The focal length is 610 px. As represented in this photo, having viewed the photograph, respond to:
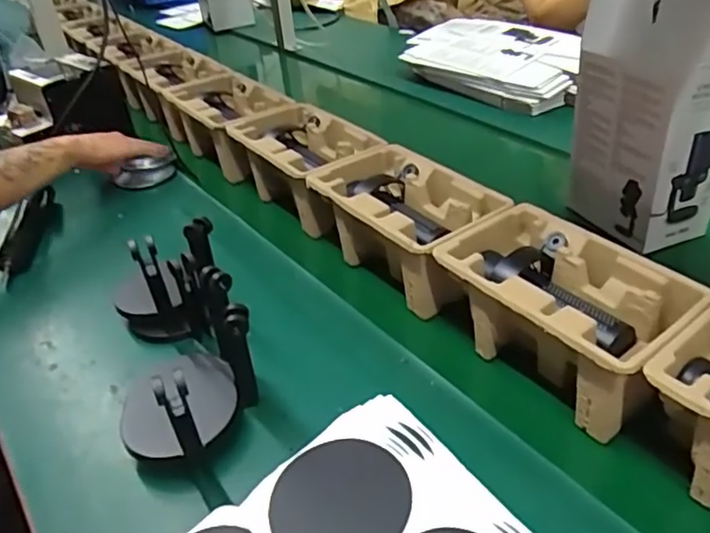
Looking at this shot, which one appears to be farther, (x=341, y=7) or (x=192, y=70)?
(x=341, y=7)

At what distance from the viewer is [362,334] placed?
2.195 ft

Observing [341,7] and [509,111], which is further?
[341,7]

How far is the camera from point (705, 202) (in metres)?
0.726

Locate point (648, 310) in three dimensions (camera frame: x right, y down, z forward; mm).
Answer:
(265, 40, 529)

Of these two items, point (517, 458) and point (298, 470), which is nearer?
point (298, 470)

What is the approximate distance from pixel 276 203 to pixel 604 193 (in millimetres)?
469

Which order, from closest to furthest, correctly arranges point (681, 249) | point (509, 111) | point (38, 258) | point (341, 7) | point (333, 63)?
1. point (681, 249)
2. point (38, 258)
3. point (509, 111)
4. point (333, 63)
5. point (341, 7)

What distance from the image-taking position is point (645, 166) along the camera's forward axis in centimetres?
68.4

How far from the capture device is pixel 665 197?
695 millimetres

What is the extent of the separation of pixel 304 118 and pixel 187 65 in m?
0.415

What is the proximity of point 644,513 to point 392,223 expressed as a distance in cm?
35.8

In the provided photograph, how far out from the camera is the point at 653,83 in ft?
2.036

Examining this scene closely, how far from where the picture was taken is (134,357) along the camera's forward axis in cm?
66.7

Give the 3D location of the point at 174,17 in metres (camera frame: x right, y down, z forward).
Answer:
(-0.585, -0.817, 1.982)

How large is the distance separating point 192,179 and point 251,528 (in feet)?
2.289

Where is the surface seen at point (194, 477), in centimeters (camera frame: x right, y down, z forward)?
(-13.6, 17.9, 54.9)

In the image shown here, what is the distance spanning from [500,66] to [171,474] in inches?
38.78

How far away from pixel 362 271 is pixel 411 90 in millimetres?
635

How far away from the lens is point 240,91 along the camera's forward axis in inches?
41.49

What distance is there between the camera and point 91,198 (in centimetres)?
97.8

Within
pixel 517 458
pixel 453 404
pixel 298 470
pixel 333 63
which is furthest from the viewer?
pixel 333 63

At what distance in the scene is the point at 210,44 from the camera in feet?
6.020
